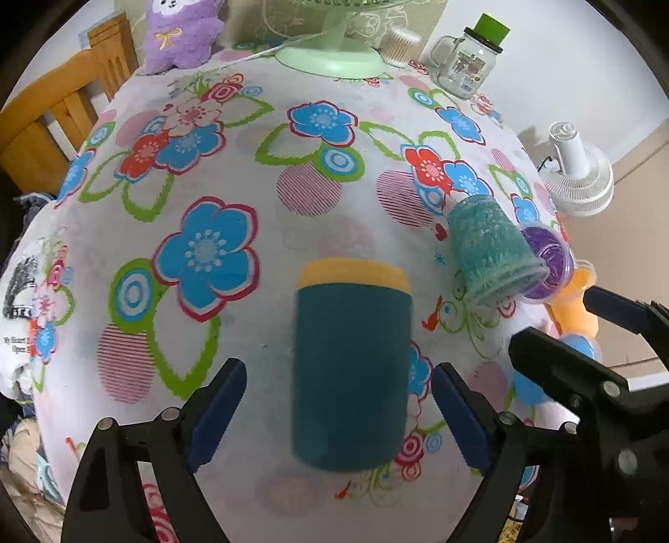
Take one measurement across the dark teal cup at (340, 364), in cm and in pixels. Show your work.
Actual size ≈ 6.1 cm
Opposite edges: (292, 362), (409, 368)
Size in the image = sqrt((409 - 292)^2 + (368 - 362)^2) = 117 px
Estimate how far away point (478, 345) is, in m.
0.193
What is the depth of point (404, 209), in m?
0.211
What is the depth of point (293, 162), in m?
0.203
